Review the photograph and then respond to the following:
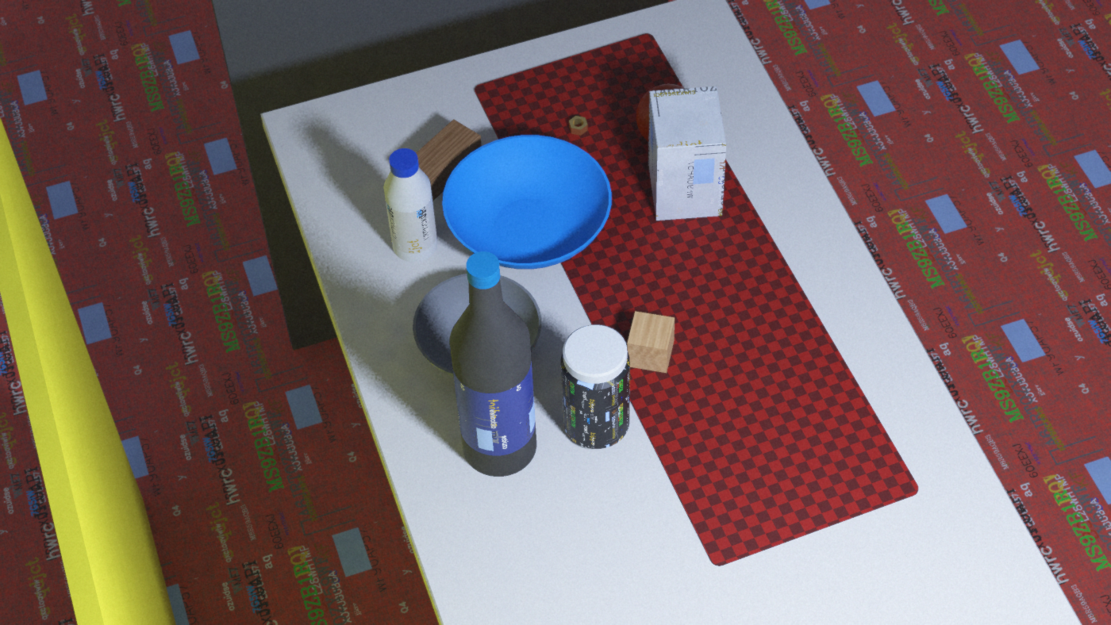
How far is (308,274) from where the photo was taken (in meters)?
2.89

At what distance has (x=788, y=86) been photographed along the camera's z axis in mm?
3303

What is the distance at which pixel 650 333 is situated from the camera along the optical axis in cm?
207.3

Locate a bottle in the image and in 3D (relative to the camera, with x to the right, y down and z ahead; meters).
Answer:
(493,376), at (-0.058, 0.060, 1.883)

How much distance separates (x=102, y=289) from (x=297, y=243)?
43.2cm

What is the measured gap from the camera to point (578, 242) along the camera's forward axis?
7.150 feet

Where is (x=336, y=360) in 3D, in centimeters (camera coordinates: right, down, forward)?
(-32.8, 7.2, 300.2)

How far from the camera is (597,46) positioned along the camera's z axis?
93.60 inches

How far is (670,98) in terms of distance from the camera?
7.083ft

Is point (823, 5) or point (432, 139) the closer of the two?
point (432, 139)

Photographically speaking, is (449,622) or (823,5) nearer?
(449,622)

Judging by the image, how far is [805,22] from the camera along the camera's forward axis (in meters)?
3.39

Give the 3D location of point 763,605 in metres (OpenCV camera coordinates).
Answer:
(0.200, 0.282, 1.932)

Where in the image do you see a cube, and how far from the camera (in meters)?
(651,341), 2.067 meters

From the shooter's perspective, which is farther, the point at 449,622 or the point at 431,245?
the point at 431,245

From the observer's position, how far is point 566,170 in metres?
2.23

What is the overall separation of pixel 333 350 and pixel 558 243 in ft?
2.93

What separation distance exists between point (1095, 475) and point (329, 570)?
1.09 meters

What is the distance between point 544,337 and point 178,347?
1054 millimetres
